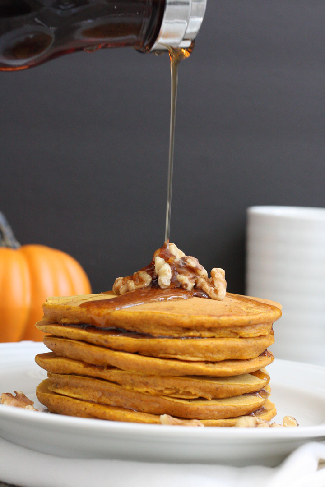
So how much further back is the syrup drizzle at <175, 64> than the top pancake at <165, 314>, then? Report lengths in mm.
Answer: About 65 mm further away.
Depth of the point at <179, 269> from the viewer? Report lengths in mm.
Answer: The point at <179, 269> sits about 395 mm away.
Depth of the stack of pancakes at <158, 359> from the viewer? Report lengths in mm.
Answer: The depth is 350 mm.
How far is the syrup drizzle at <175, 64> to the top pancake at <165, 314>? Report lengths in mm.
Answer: About 135 mm.
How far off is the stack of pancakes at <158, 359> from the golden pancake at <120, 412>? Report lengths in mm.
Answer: Just about 29 mm.
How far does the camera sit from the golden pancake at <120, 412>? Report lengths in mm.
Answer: I'd estimate 356 mm.
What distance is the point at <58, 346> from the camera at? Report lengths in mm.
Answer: The depth is 375 mm.
